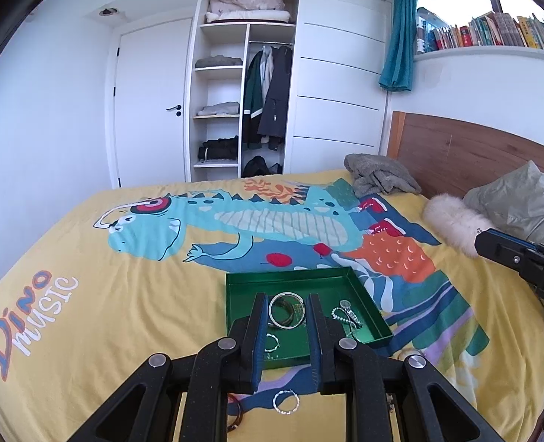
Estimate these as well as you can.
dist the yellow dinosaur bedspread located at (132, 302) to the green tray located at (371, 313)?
20.4 inches
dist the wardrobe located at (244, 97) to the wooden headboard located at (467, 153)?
56.4 inches
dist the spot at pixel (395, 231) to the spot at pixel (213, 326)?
23.6 inches
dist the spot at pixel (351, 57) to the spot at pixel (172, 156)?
71.7 inches
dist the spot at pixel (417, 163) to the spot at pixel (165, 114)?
84.1 inches
